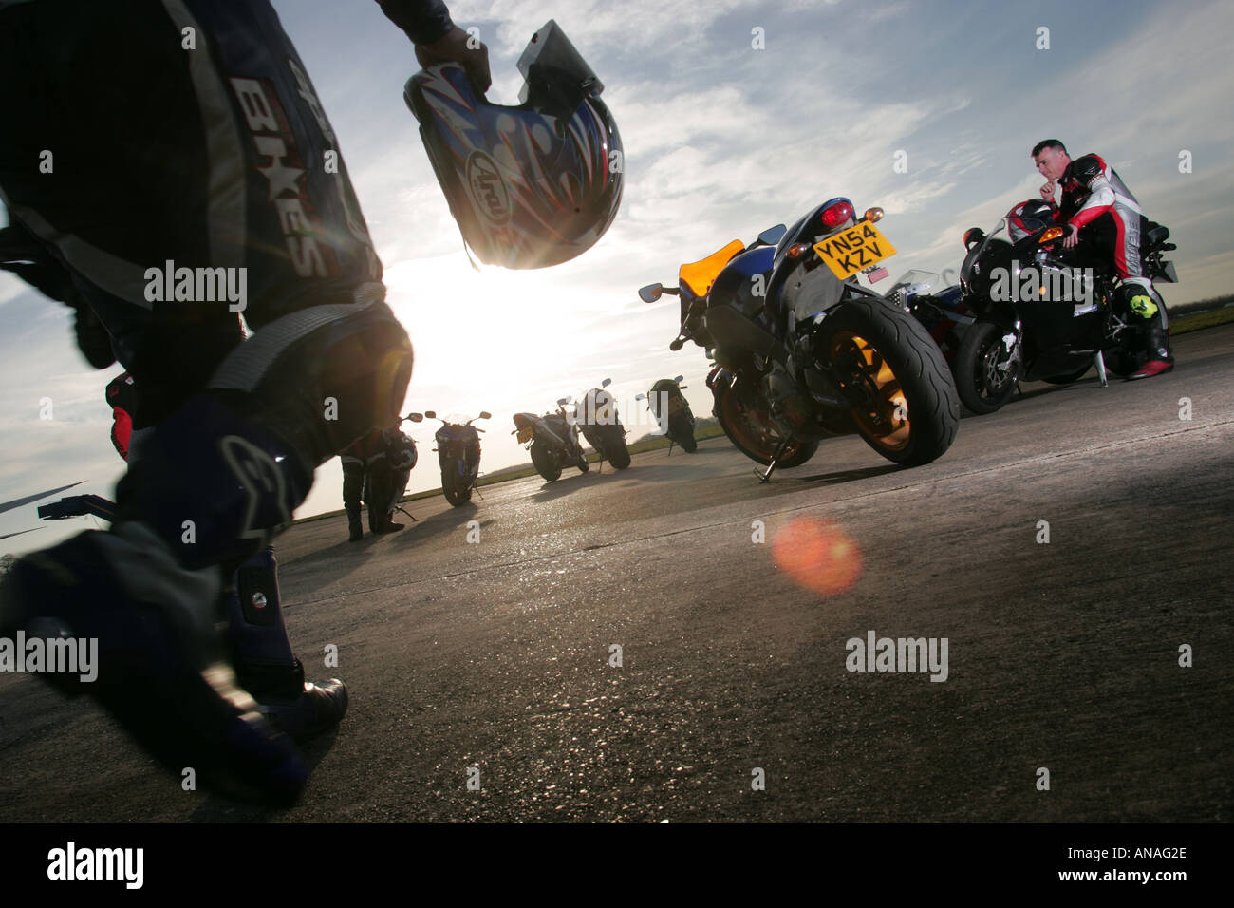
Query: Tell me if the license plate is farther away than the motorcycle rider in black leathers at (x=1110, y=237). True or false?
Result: false
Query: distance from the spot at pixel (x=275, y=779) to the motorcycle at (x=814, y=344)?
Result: roughly 2.05 m
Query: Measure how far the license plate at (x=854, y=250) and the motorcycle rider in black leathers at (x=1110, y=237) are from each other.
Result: roughly 2.39 m
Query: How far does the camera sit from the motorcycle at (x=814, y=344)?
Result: roughly 2.62 m
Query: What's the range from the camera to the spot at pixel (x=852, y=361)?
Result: roughly 2.54 m
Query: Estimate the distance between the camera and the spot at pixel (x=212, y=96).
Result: roughly 1.04 m
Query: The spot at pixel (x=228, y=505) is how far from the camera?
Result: roughly 0.93 m
